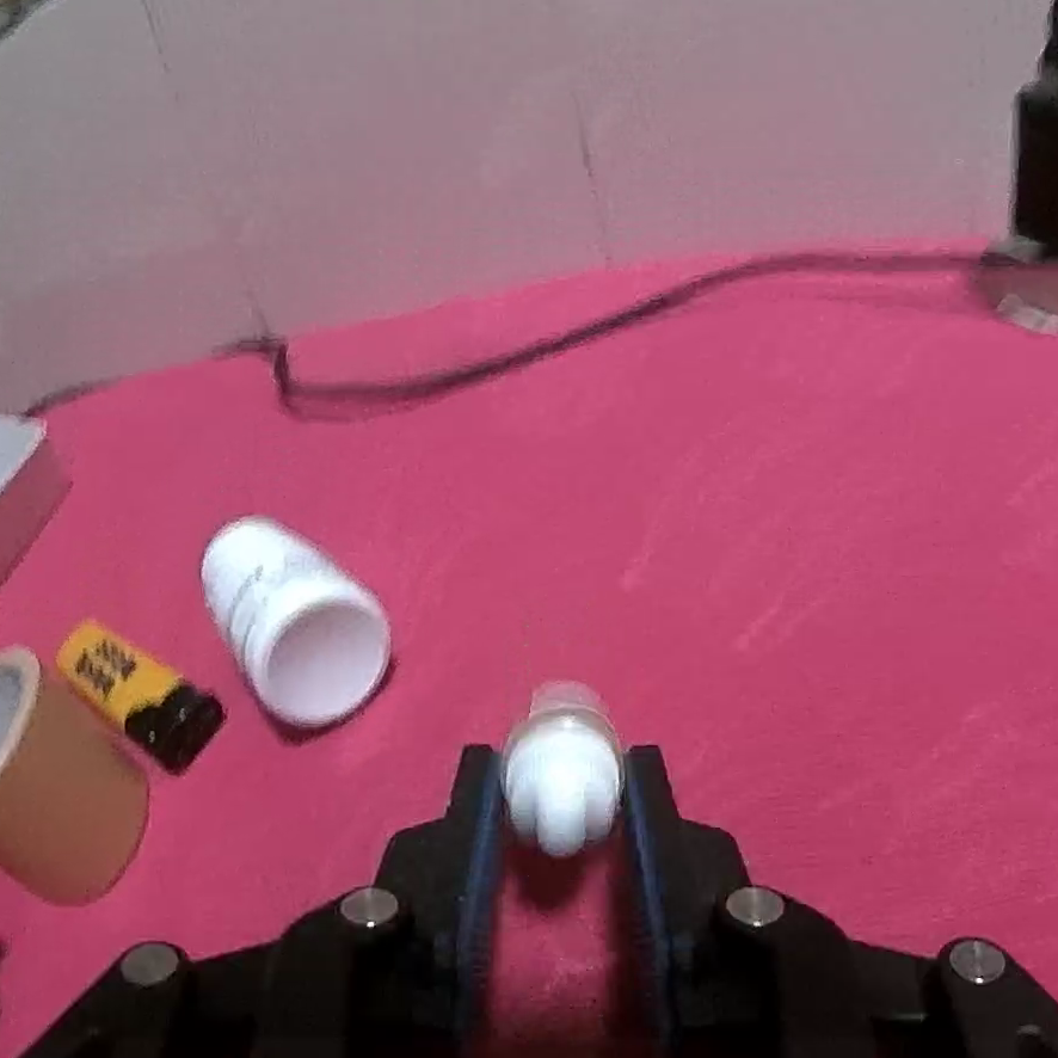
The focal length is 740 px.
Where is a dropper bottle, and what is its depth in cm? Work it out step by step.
Pixel: (560, 783)
Opposite edges: (501, 773), (622, 767)
Apparent span = √((622 - 501)² + (773 - 767)²) = 121 px
Real span ≈ 1.9 cm
Distance = focal length × real span / apparent span = 740 × 1.9 / 121 = 11.6 cm
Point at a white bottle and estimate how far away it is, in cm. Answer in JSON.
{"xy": [291, 622], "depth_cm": 15.5}
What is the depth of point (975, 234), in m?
0.32
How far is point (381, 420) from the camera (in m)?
0.28
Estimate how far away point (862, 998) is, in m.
0.06
